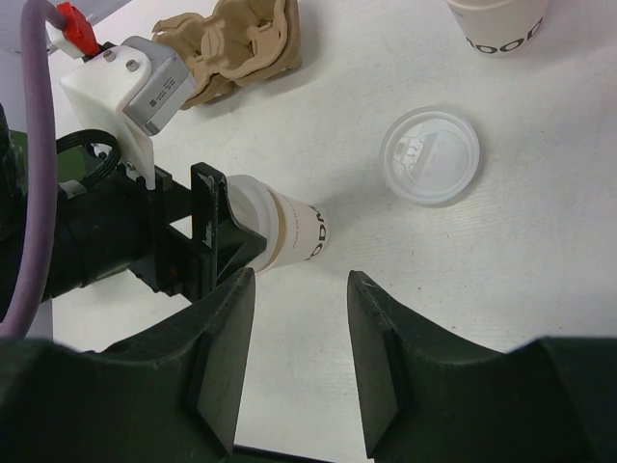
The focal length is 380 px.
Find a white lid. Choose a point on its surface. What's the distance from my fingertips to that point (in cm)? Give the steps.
Where the fingertips would meet: pixel (299, 278), depth ≈ 14.9 cm
White lid: pixel (431, 147), depth ≈ 36.8 cm
Forward = object depth - fingertip depth = 36.8 - 14.9 = 21.9 cm
Right of the fingertips ≈ 12.4 cm
Down from the fingertips ≈ -10.0 cm
Distance = √(forward² + right² + down²) = √(21.9² + 12.4² + (-10.0)²) = 27.1 cm
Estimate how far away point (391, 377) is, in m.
0.075
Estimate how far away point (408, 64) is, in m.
0.396
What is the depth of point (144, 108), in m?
0.188
